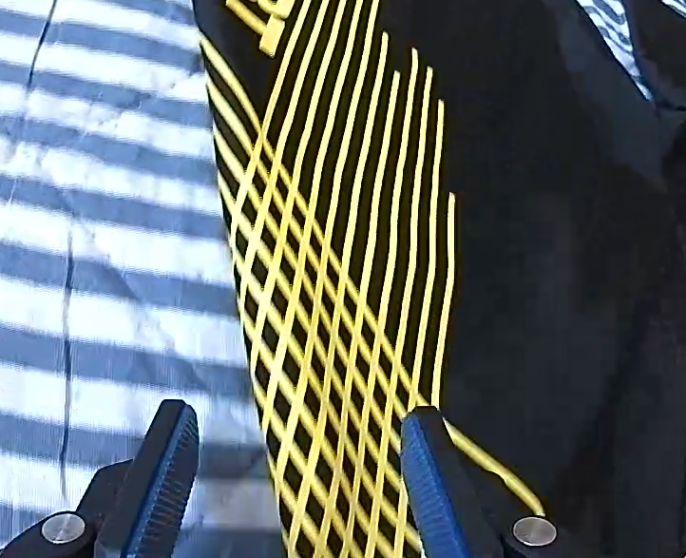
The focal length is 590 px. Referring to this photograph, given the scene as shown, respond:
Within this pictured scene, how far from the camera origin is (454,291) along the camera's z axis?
184 millimetres

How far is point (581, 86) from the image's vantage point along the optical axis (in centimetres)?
26.4

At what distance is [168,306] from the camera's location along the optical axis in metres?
0.15

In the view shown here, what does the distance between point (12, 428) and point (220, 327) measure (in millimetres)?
60

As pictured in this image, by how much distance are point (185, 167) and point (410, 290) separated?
77 mm

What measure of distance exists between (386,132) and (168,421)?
5.23 inches

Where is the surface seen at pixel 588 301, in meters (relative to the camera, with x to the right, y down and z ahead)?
(0.093, 0.009, 0.209)

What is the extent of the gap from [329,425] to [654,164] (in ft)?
0.72

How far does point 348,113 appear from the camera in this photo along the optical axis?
0.646 feet

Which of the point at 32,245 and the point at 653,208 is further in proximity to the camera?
the point at 653,208

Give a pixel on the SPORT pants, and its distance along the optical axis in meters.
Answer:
[486, 204], 0.208 meters

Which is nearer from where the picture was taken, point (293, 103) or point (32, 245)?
point (32, 245)

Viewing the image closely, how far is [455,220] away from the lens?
0.20 m

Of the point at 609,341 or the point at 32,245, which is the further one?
the point at 609,341

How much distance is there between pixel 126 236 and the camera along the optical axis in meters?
0.15

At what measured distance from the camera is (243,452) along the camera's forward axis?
0.460 feet

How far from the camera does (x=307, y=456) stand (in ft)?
0.47

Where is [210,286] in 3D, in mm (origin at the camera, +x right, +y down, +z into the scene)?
(-36, 2, 156)
